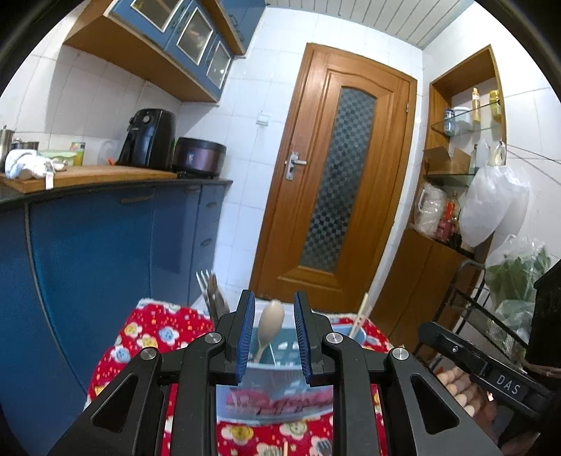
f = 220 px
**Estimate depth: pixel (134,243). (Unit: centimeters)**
58.2 cm

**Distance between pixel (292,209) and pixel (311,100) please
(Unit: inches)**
29.2 in

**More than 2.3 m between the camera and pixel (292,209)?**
No

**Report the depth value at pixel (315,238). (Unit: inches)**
56.2 in

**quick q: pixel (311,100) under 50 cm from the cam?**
No

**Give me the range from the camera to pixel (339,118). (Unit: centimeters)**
120.7 cm

